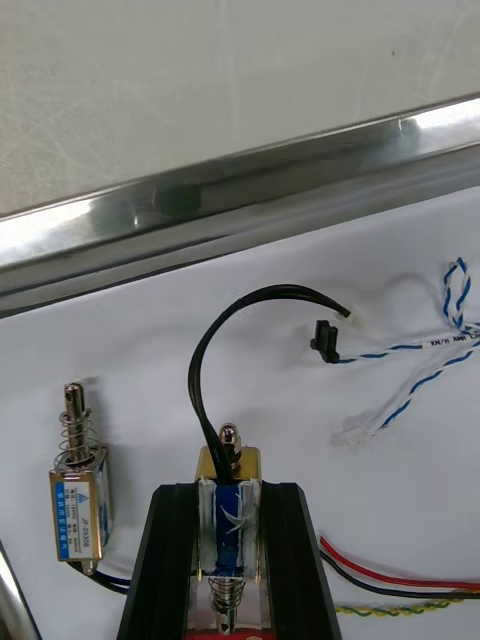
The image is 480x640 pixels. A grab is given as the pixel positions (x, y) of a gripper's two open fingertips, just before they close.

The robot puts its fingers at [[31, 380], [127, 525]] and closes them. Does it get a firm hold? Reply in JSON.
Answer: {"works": false, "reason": "slips"}

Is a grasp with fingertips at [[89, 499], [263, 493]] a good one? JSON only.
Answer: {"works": false, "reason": "finger_hits_object"}

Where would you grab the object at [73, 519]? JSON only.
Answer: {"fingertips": [[19, 468], [142, 456]]}

